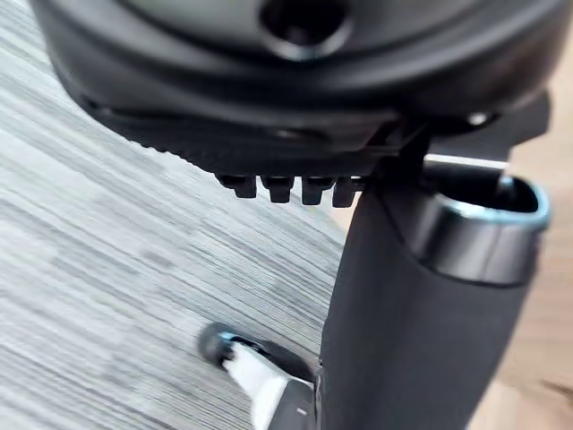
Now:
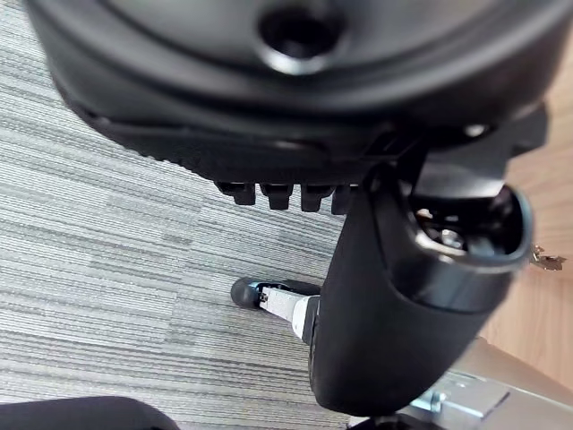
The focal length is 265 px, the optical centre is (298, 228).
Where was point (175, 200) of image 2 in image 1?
[171, 215]
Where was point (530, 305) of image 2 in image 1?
out of view
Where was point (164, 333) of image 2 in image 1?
[103, 366]
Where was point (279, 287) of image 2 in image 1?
[256, 348]
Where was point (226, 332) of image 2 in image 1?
[177, 387]
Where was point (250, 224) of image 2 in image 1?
[244, 264]
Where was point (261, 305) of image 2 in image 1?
[226, 364]
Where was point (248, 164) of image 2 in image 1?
on the gripper
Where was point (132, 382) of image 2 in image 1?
[44, 416]
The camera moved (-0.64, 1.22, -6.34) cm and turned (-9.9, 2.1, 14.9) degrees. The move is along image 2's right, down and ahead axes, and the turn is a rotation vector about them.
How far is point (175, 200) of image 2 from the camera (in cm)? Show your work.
Match in image 1: (171, 215)
Lens distortion: small
Without the rotation = (171, 215) rotated by (9.9, -2.1, -14.9) degrees = (152, 204)
Shift in x = 152 - 175 = -23 px
Pixels from centre = 152 - 298 = -146 px
Depth = (focal length * move right - pixels from centre * move ahead) / shift = (265 * (-0.64) - (-146) * (-6.34)) / (-23) = (-169.6 - 925.64) / (-23) = -1095.24 / (-23) = 47.6 cm
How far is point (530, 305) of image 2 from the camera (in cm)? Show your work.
Match in image 1: out of view, so can't triangulate
Estimated depth ≈ 57.2 cm
